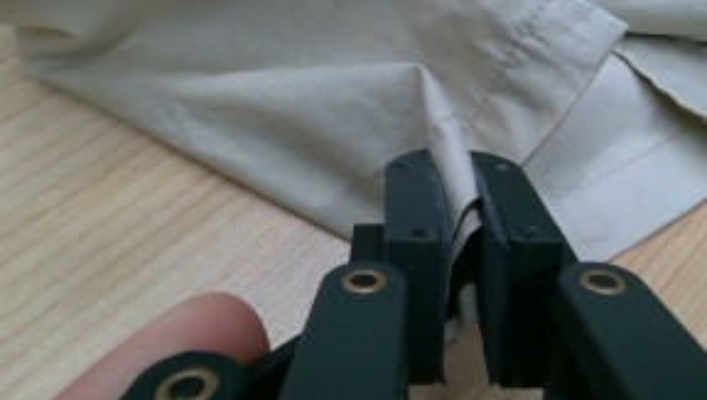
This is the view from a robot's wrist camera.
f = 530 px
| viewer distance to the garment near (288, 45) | 11 cm |
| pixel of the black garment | Not found |
